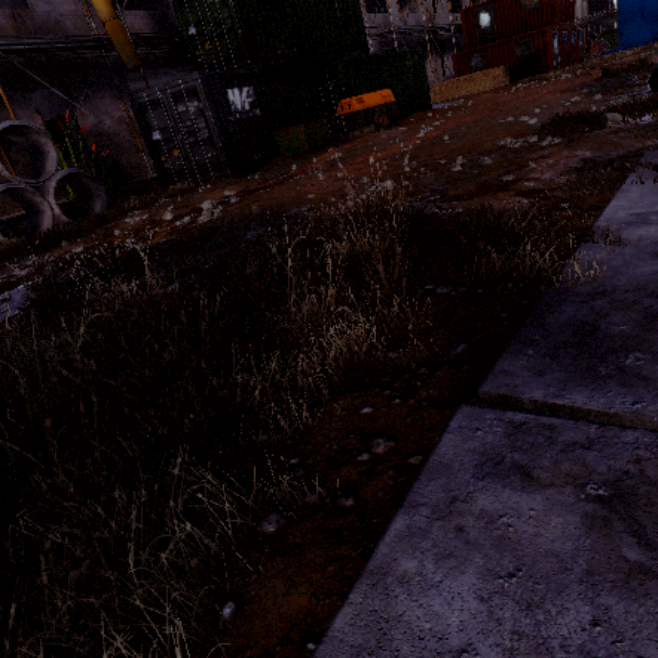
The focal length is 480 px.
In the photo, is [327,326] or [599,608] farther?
[327,326]

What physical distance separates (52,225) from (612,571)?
11.1 metres

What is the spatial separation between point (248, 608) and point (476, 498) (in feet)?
1.97

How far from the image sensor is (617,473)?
1.14 meters

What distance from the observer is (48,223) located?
9911 millimetres

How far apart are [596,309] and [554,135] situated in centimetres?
530

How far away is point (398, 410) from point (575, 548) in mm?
788

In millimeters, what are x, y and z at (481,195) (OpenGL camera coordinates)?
(1331, 1167, -3997)

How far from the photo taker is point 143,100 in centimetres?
1239

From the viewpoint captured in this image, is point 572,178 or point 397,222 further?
point 572,178

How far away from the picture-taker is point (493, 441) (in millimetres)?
1346

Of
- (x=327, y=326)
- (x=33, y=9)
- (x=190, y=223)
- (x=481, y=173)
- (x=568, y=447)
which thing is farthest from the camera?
(x=33, y=9)

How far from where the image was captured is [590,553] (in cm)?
98

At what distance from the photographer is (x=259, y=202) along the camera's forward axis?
289 inches

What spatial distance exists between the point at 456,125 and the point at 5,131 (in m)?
9.33

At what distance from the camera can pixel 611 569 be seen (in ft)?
3.09

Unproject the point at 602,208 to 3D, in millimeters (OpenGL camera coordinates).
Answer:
(1836, 814, -3057)

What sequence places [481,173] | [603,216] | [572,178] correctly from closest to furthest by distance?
[603,216]
[572,178]
[481,173]

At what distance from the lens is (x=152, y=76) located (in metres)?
20.7

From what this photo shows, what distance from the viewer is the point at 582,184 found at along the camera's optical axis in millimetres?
3620

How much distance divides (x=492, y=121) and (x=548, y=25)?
25.4 meters

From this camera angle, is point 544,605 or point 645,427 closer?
point 544,605

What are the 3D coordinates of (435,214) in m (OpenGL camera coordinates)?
(0.81, 0.87, -3.51)
